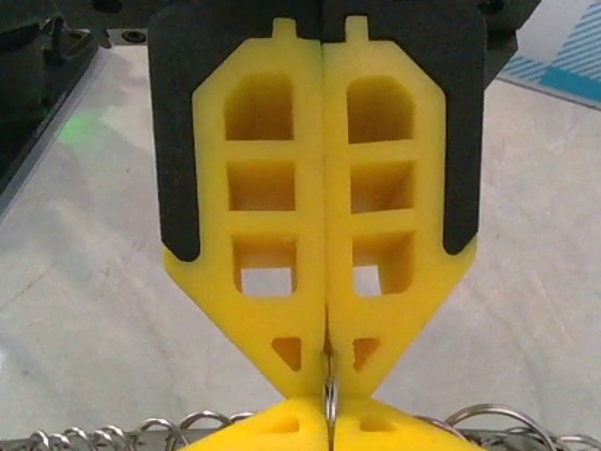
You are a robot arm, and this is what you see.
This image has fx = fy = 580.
<question>Is pixel 145,409 nearer the camera than pixel 591,141, or is it the reverse? Answer in a sentence.</question>
<answer>Checking pixel 145,409 against pixel 591,141, the one with less depth is pixel 145,409.</answer>
<question>For my depth test, please say which of pixel 291,204 and pixel 509,22 is the farther object. Answer in a sentence.</question>
<answer>Of the two, pixel 291,204 and pixel 509,22, the farther is pixel 509,22.</answer>
<question>camera to pixel 205,180 distance pls
Answer in a sentence.</question>
<answer>Seen from the camera, pixel 205,180 lies at a depth of 8.7 cm.</answer>
